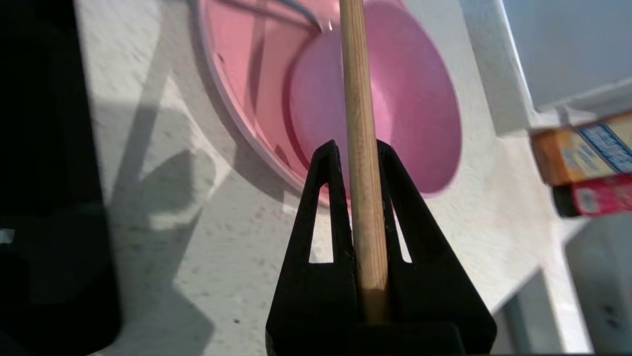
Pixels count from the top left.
Operator: Find the depth of pixel (522, 102).
Robot: 15.8 in
Operator: Find the depth of pixel (83, 245).
Robot: 4.9 in
Operator: Find the depth of pixel (52, 59).
Robot: 5.2 in
